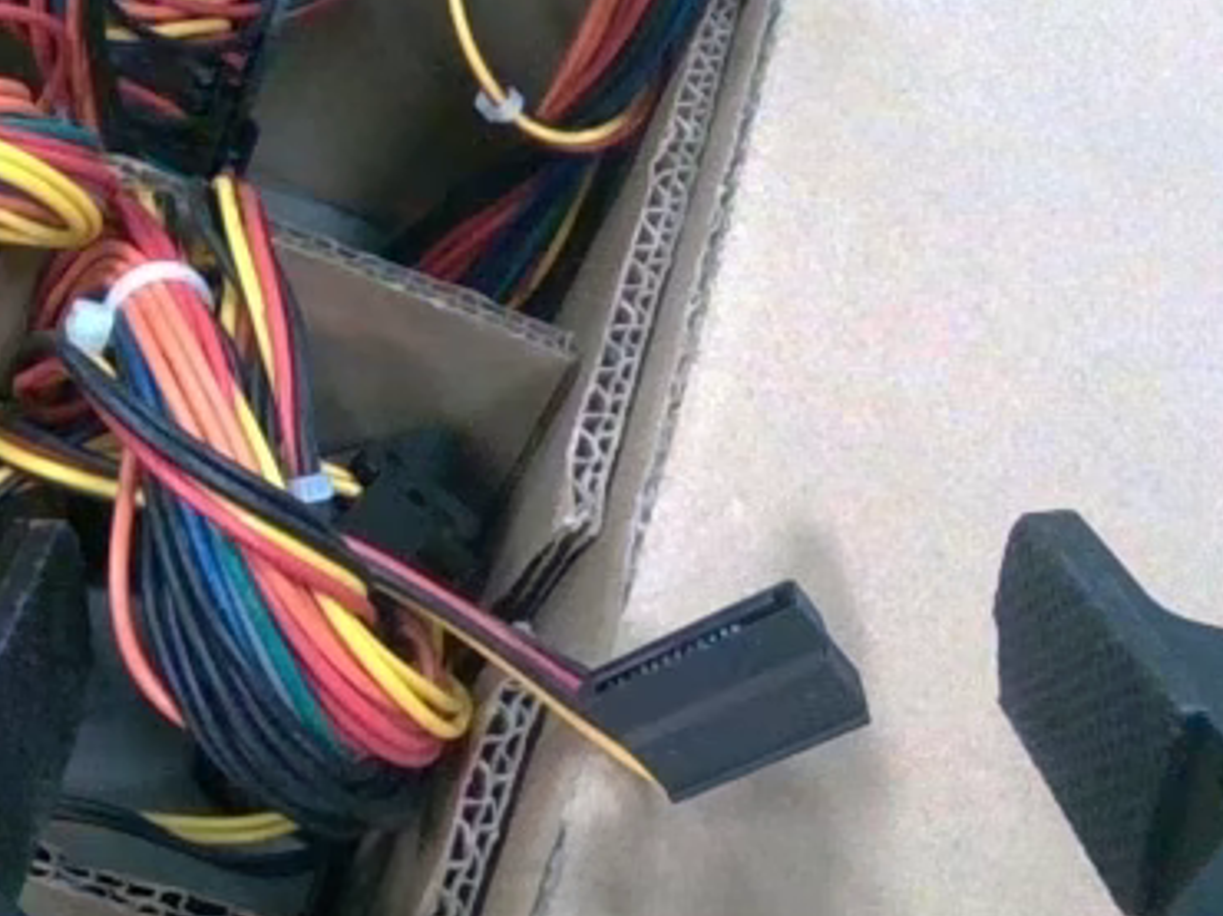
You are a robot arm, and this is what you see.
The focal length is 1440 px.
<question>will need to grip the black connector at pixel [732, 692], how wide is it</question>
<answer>That'd be about 2 centimetres.</answer>
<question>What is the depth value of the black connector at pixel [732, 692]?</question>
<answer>Looks like 14 centimetres.</answer>
